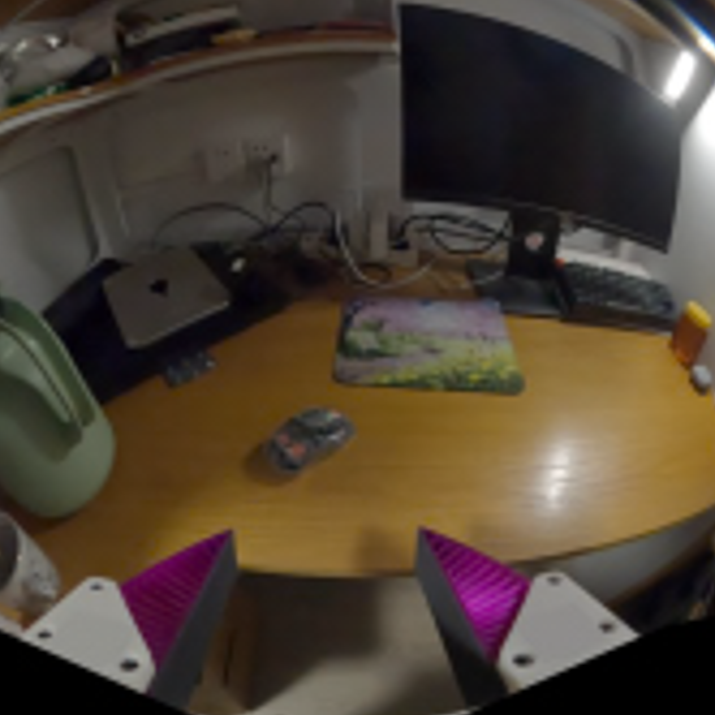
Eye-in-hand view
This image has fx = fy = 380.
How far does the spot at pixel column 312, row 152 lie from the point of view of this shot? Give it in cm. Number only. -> 69.4
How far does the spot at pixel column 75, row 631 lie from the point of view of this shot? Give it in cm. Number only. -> 5.3
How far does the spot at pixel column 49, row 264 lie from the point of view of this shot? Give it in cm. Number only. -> 59.2
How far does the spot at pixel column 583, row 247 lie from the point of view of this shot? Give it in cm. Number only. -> 81.3
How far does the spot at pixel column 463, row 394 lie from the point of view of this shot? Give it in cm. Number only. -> 47.9
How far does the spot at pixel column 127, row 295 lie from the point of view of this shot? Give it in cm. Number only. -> 55.9
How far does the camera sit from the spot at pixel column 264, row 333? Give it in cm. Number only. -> 56.9
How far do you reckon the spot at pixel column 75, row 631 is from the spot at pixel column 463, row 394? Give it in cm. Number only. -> 47.5
